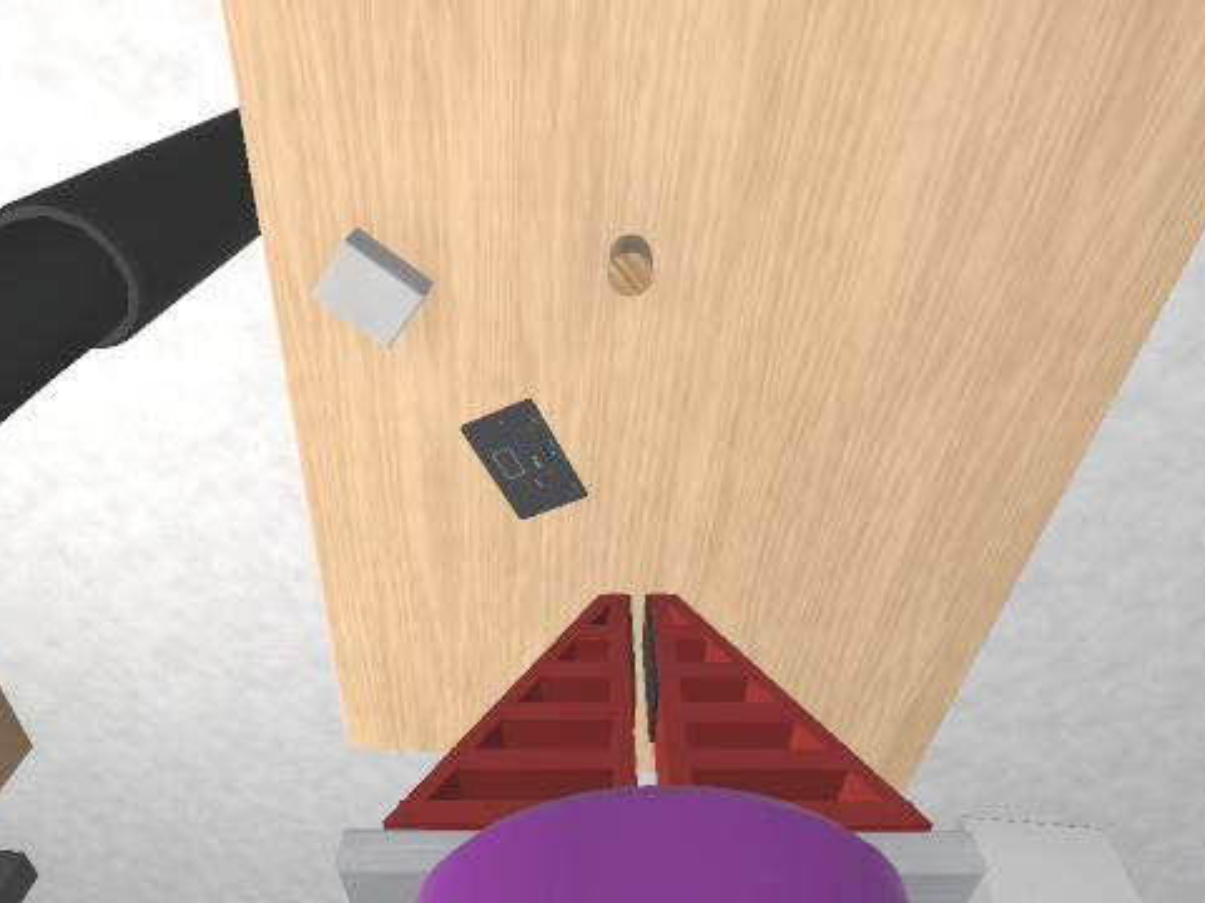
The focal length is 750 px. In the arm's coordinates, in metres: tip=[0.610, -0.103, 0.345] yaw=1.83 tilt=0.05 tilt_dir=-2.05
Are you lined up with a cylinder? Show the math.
Cylinder: pixel (631, 267)
Going straight down, the gripper lands at: (628, 200)
Offset right in the picture ≈ 0.002 m
Offset up in the picture ≈ -0.026 m
Picture right, in the arm's axes = (cos(yaw), sin(yaw)) = (cos(1.83), sin(1.83)) = (-0.256, 0.967)
Picture up, in the arm's axes = (-sin(yaw), cos(yaw)) = (-0.967, -0.256)
Move = offset right × picture right + offset up × picture up = 0.002 × (-0.256, 0.967) + (-0.026) × (-0.967, -0.256) = (0.025, 0.009) m
New position = tip + move = (0.610, -0.103) + (0.025, 0.009) = (0.635, -0.094) m
Distance to move = √(0.025² + 0.009²) = 0.027 m
Lined up (within 0.02 m)? 0.027 ≥ 0.02, so no
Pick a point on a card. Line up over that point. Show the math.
Card: pixel (523, 460)
Going straight down, the gripper lands at: (628, 200)
Offset right in the picture ≈ -0.064 m
Offset up in the picture ≈ -0.172 m
Picture right, in the arm's axes = (cos(yaw), sin(yaw)) = (cos(1.83), sin(1.83)) = (-0.256, 0.967)
Picture up, in the arm's axes = (-sin(yaw), cos(yaw)) = (-0.967, -0.256)
Move = offset right × picture right + offset up × picture up = -0.064 × (-0.256, 0.967) + (-0.172) × (-0.967, -0.256) = (0.183, -0.018) m
New position = tip + move = (0.610, -0.103) + (0.183, -0.018) = (0.793, -0.121) m
Distance to move = √(0.183² + (-0.018)²) = 0.184 m
Lined up already (within 0.02 m)? 0.184 ≥ 0.02, so no
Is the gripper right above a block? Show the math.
Block: pixel (372, 287)
Going straight down, the gripper lands at: (628, 200)
Offset right in the picture ≈ -0.139 m
Offset up in the picture ≈ -0.042 m
Picture right, in the arm's axes = (cos(yaw), sin(yaw)) = (cos(1.83), sin(1.83)) = (-0.256, 0.967)
Picture up, in the arm's axes = (-sin(yaw), cos(yaw)) = (-0.967, -0.256)
Move = offset right × picture right + offset up × picture up = -0.139 × (-0.256, 0.967) + (-0.042) × (-0.967, -0.256) = (0.076, -0.124) m
New position = tip + move = (0.610, -0.103) + (0.076, -0.124) = (0.686, -0.227) m
Distance to move = √(0.076² + (-0.124)²) = 0.145 m
Lined up (within 0.02 m)? 0.145 ≥ 0.02, so no
